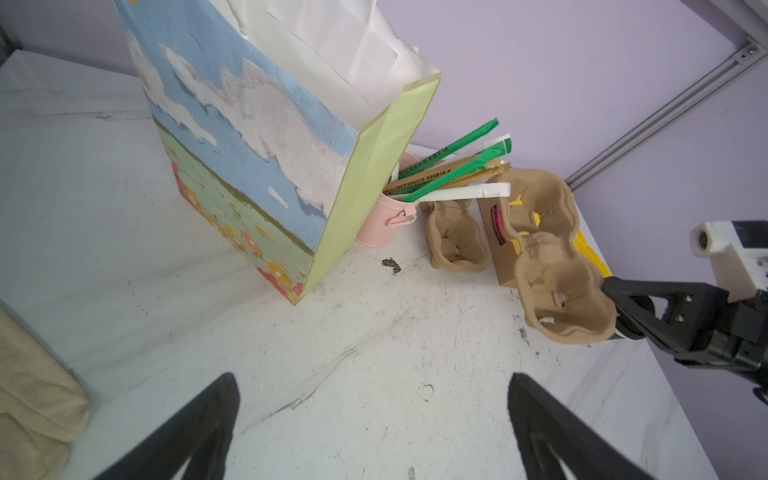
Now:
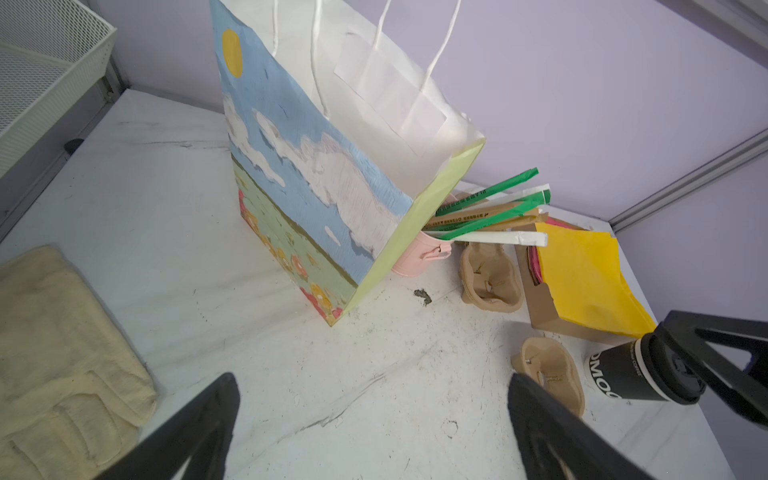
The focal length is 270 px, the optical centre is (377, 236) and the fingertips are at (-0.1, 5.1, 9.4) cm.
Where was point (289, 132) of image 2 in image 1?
[207, 68]
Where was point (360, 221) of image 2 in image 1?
[304, 171]
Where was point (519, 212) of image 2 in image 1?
[481, 162]
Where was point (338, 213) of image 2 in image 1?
[279, 166]
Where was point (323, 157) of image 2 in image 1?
[250, 94]
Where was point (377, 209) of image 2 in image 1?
[319, 152]
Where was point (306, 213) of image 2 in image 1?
[245, 174]
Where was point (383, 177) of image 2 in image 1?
[321, 107]
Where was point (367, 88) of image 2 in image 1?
[306, 27]
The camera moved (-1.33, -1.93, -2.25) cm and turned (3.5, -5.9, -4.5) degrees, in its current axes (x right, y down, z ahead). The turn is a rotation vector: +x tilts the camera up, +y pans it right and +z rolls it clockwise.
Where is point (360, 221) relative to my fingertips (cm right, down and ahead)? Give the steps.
Same point in image 1: (304, 171)
Lens distortion: small, but non-square pixels can throw off triangulation
Estimated depth ~ 19.9 cm
Right of the camera = (x - centre x) * depth / focal length = (360 - 377) * 19.9 / 270 = -1.3 cm
Down from the camera = (y - centre y) * depth / focal length = (221 - 236) * 19.9 / 270 = -1.1 cm
From the fingertips = (right, down, depth) - fingertips = (-1.3, -1.1, 19.9) - (-0.1, 5.1, 9.4) = (-1.2, -6.2, 10.5) cm
Would closing now pinch that exact spot? no
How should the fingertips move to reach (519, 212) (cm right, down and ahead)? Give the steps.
Same point in image 1: (481, 162)
Lens distortion: small, but non-square pixels can throw off triangulation
Estimated depth ~ 28.2 cm
Right of the camera = (x - centre x) * depth / focal length = (519 - 377) * 28.2 / 270 = 14.8 cm
Down from the camera = (y - centre y) * depth / focal length = (212 - 236) * 28.2 / 270 = -2.5 cm
From the fingertips = (right, down, depth) - fingertips = (14.8, -2.5, 28.2) - (-0.1, 5.1, 9.4) = (14.9, -7.6, 18.8) cm
Would closing now pinch that exact spot? no
